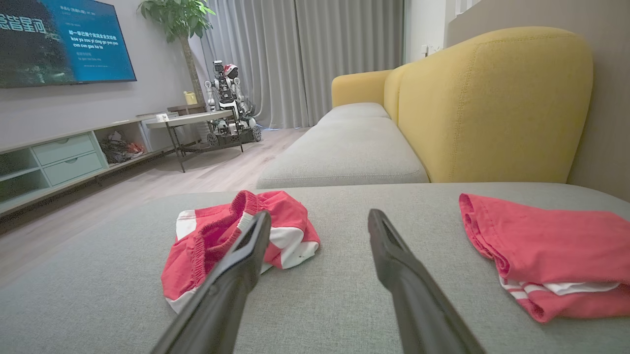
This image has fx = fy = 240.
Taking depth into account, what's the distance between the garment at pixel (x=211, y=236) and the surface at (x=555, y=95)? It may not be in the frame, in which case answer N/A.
73 centimetres.

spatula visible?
No.

